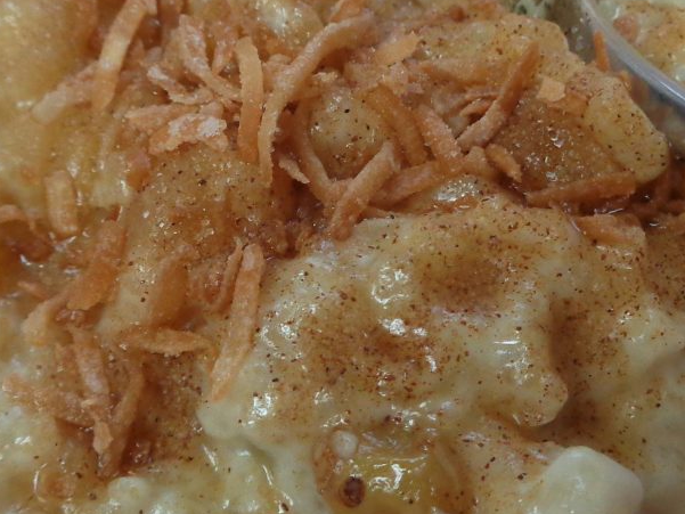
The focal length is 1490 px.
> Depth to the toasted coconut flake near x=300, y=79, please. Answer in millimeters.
149 mm
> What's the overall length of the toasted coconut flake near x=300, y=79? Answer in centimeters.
1.9 cm
